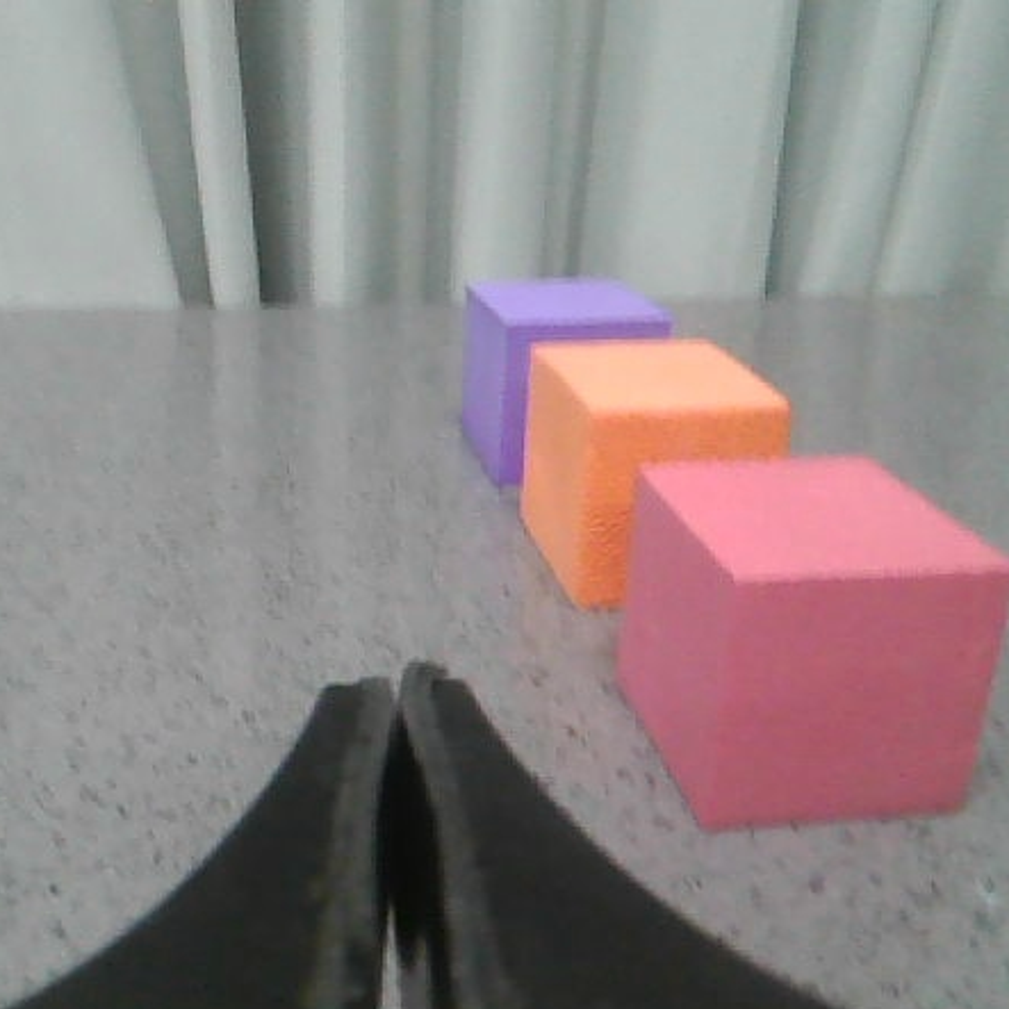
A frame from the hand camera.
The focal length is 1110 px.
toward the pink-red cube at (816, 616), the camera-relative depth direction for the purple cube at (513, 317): closer
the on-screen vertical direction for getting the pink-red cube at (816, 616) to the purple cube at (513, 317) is up
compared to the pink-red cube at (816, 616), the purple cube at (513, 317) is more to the left in this shot.
